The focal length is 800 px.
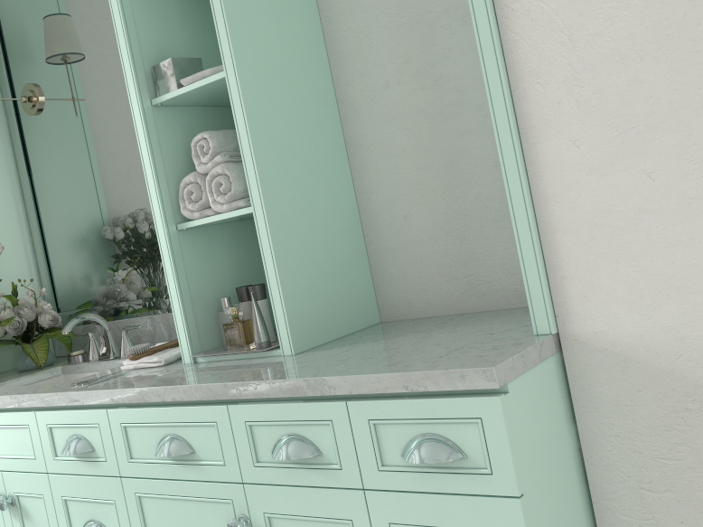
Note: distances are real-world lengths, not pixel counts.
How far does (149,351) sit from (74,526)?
0.61 m

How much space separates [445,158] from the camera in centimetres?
244

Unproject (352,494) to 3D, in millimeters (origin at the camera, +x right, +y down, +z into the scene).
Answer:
(4, 541, 1903)

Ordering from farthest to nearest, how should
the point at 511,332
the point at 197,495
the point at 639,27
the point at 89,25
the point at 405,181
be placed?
the point at 89,25 > the point at 405,181 > the point at 197,495 > the point at 511,332 > the point at 639,27

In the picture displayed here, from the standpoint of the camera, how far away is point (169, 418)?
7.48 feet

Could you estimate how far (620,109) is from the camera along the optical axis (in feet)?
5.51

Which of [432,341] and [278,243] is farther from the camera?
[278,243]

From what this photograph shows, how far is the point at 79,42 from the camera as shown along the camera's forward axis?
3426 millimetres

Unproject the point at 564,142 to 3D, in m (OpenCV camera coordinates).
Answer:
(0.47, -0.27, 1.76)

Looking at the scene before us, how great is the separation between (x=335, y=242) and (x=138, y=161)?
1174 millimetres

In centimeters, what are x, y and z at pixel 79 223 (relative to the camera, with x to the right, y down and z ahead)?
(-122, -18, 362)

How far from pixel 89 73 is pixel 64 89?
199 mm

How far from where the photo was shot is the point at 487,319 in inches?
89.3

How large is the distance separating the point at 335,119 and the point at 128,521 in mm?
1410

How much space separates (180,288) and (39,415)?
2.10 ft

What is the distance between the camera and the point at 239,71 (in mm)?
2310

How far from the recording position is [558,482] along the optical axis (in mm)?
1774

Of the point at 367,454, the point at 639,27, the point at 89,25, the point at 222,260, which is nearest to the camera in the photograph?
the point at 639,27

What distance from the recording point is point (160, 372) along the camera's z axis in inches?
101

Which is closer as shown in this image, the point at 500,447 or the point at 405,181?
the point at 500,447

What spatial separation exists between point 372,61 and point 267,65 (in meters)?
0.35

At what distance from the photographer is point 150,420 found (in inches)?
91.8

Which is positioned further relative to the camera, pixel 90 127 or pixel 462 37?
pixel 90 127
